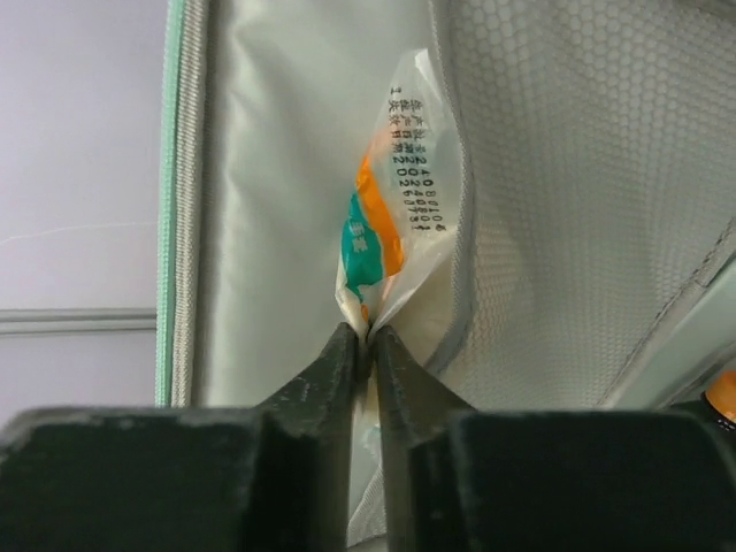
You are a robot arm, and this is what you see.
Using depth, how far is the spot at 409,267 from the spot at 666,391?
221 millimetres

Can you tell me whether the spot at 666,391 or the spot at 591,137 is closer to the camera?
The spot at 591,137

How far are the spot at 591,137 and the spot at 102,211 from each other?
564 millimetres

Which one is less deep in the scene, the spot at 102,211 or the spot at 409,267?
The spot at 409,267

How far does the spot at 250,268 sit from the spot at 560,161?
106 millimetres

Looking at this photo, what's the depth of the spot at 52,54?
393 millimetres

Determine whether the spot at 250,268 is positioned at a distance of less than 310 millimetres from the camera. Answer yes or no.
Yes

